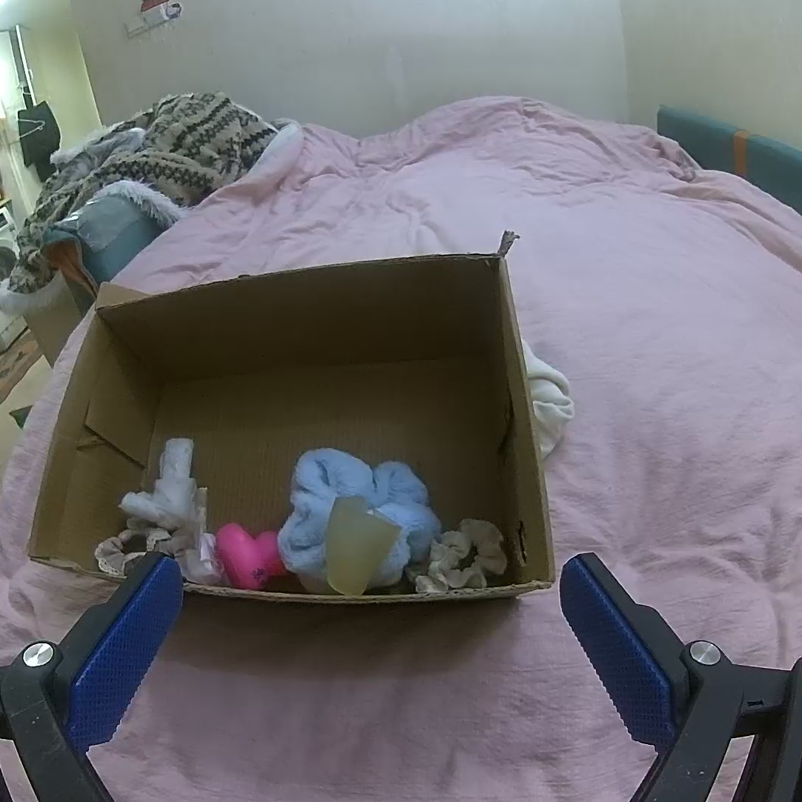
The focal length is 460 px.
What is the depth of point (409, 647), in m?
0.229
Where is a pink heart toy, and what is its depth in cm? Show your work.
Position in the image: (249, 556)
Edge pixels: (242, 527), (256, 590)
Size in the image = √((256 - 242)² + (590 - 527)²) = 65 px
True size ≈ 3.9 cm
Depth = focal length × true size / size in the image = 460 × 3.9 / 65 = 27.6 cm
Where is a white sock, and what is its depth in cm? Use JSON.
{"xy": [167, 489], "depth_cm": 29.2}
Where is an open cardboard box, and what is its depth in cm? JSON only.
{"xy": [305, 315], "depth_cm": 29.4}
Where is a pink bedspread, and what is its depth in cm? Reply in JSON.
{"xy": [712, 359], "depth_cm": 35.9}
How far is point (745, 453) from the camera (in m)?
0.271
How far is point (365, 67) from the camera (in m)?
1.262
